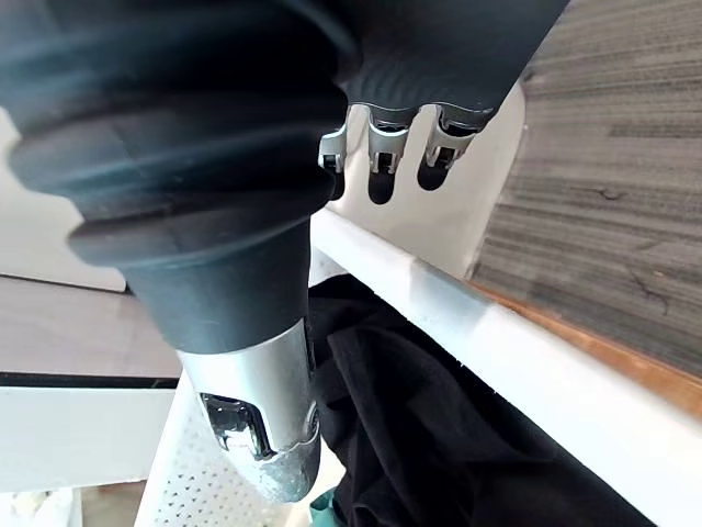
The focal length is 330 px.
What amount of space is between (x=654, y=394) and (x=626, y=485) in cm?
2.3

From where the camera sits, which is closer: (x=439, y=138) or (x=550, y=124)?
(x=439, y=138)

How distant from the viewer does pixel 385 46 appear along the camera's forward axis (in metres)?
0.068

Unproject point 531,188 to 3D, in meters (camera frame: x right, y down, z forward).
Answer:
(0.393, -0.179, 0.690)

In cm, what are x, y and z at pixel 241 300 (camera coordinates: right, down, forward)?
(-2.2, 0.5, 7.2)

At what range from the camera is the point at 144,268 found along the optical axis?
6.5cm

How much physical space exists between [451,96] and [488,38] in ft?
0.082

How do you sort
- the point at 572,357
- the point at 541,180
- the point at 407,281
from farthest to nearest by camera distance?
the point at 541,180 > the point at 407,281 > the point at 572,357

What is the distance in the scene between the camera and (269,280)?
2.87 inches

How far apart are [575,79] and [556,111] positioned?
0.064 metres

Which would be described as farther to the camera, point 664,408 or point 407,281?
point 407,281

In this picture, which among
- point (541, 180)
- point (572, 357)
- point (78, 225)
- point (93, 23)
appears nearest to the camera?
point (93, 23)

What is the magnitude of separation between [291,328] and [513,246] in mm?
719

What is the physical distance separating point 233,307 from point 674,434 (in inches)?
4.01

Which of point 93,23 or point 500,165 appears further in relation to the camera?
point 500,165

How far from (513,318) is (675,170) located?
2.097ft

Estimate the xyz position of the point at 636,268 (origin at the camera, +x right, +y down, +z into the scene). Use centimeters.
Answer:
(46.6, -1.0, 52.3)

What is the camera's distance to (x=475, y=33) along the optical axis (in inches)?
2.69

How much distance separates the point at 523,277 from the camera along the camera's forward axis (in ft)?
2.175

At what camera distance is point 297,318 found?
83mm

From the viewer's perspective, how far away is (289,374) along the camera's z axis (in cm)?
8.6

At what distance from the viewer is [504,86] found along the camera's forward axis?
90mm

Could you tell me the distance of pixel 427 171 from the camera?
17.4 centimetres
